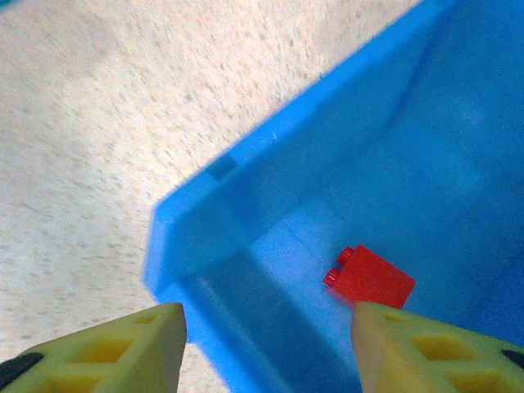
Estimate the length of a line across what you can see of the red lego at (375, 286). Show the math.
Actual size ≈ 4.6 cm
Edges: (336, 261), (403, 304)
Size in the image = √((403 - 336)² + (304 - 261)²) = 80 px
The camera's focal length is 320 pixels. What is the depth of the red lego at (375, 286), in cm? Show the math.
Distance from the camera = focal length · actual size / size in the image = 320 · 4.6 / 80 = 18.4 cm
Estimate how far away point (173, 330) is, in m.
0.083
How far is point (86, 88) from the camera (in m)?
0.288
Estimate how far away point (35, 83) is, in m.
0.293
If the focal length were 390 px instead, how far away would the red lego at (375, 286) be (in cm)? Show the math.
Distance from the camera = focal length · actual size / size in the image = 390 · 4.6 / 80 = 22.4 cm
